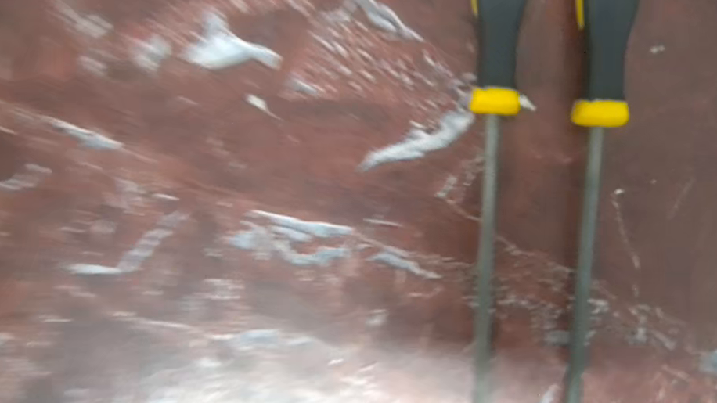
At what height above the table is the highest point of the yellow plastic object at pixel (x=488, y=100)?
Roughly 1.5 centimeters.
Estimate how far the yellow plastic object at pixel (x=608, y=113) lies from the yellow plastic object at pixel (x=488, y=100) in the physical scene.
Roughly 2.9 centimeters.
